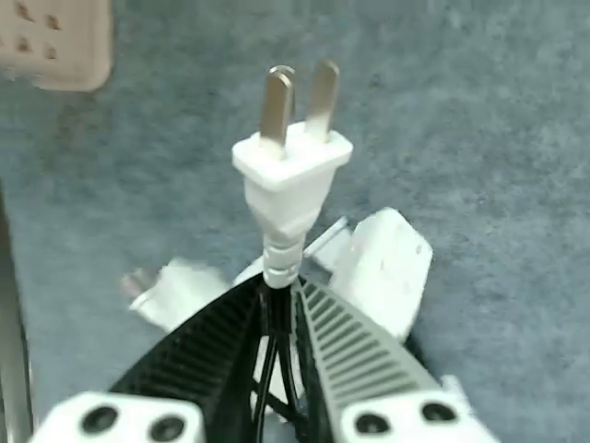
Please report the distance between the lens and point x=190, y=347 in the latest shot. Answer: Maybe 3.7 in.
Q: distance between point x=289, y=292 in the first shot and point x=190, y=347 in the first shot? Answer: Around 1.5 in, point to point.
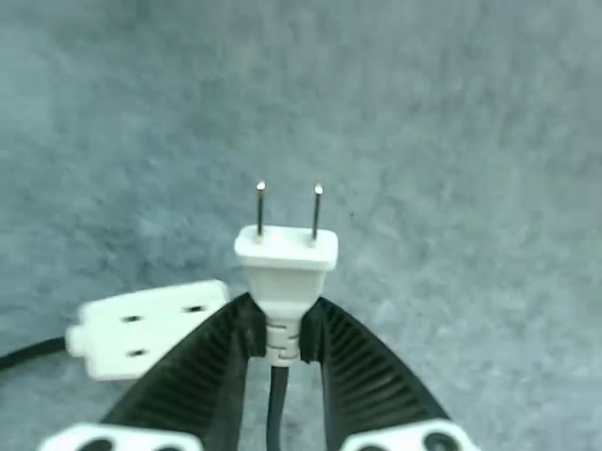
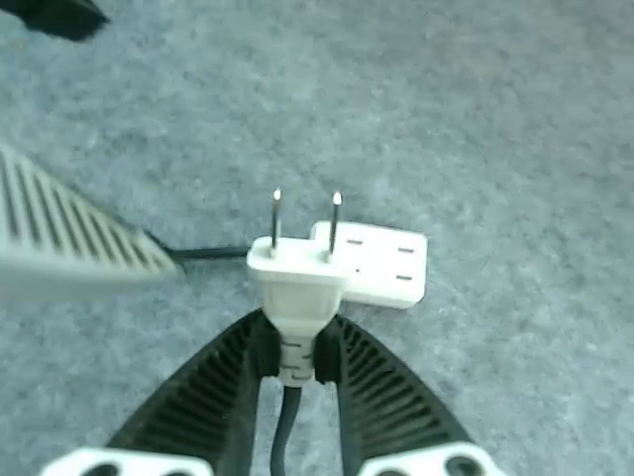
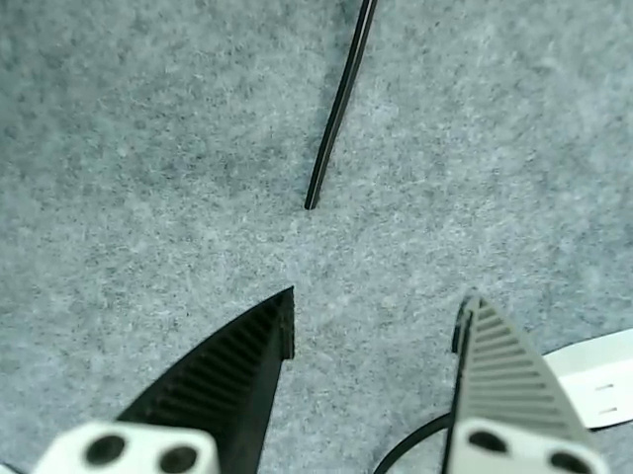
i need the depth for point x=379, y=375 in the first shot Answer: 3.4 in, roughly.
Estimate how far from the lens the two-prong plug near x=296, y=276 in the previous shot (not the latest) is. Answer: That's 4.0 in.
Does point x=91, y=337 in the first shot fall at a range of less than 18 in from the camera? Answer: yes
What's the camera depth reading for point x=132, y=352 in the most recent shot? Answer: It's about 7.5 in away.
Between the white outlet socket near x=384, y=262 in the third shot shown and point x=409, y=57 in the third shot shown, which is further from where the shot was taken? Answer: That would be point x=409, y=57 in the third shot shown.
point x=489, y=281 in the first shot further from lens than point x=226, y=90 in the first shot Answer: no
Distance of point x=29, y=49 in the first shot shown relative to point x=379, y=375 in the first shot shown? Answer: About 7.9 in.
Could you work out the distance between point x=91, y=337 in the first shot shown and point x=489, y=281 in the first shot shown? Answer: Looks like 9.0 in.
